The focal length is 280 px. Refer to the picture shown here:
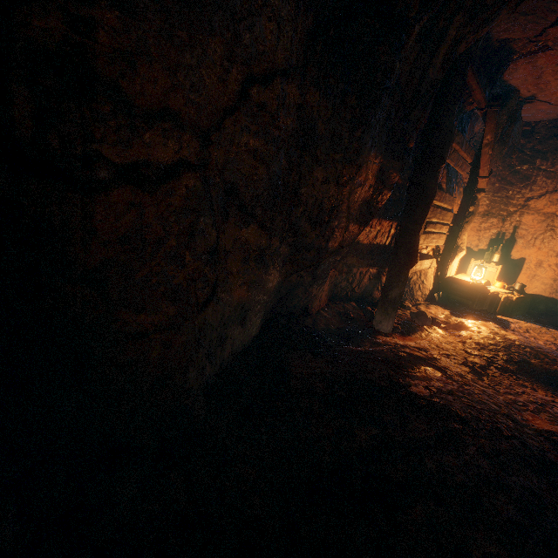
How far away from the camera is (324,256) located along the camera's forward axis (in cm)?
422

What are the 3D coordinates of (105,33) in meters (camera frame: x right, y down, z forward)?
(-0.92, -1.31, 1.49)

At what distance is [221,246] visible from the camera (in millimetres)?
2674

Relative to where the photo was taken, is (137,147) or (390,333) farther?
(390,333)

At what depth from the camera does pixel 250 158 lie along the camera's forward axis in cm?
257

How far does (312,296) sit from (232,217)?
7.40 ft

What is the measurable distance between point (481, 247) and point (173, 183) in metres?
8.74

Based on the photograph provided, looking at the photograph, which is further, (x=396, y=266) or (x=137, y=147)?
(x=396, y=266)

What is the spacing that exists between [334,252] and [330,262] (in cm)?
19

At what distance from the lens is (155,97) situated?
1.77 meters

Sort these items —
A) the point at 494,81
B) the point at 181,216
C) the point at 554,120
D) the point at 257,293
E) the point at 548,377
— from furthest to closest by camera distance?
the point at 554,120 > the point at 494,81 > the point at 548,377 > the point at 257,293 > the point at 181,216

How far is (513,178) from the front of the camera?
727 centimetres

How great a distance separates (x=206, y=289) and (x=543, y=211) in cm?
853

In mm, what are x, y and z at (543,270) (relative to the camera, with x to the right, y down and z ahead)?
(6446, -202, 6797)

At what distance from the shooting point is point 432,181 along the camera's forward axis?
3.93 meters

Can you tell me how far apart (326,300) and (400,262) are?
1532 mm

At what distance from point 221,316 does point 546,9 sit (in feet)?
18.1

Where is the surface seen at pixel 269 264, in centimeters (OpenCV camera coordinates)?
(-11, -18, 348)

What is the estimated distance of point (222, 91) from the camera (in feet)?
6.98

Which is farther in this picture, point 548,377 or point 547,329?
point 547,329

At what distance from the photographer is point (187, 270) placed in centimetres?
229

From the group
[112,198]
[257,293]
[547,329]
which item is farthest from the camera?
[547,329]

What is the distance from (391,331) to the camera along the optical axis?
468cm
